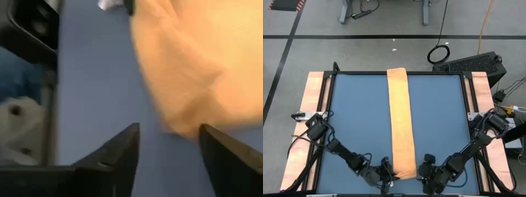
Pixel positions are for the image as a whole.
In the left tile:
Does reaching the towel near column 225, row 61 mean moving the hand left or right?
Right.
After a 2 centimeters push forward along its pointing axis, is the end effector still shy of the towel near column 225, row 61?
Yes.
